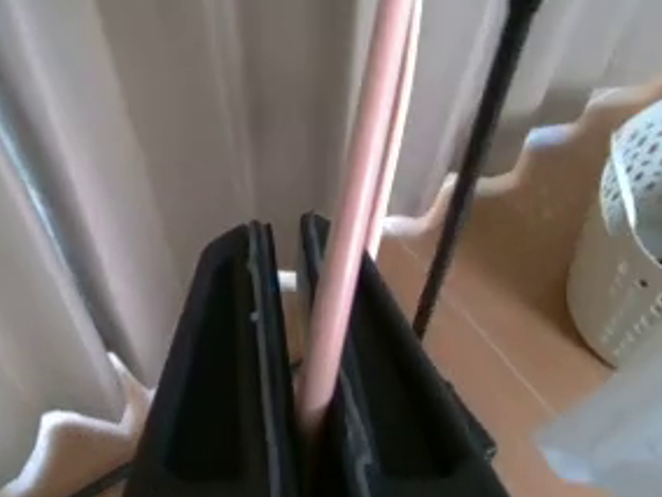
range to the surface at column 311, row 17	85 cm
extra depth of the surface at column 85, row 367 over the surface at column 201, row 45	28 cm
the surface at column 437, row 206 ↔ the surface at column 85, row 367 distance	73 cm
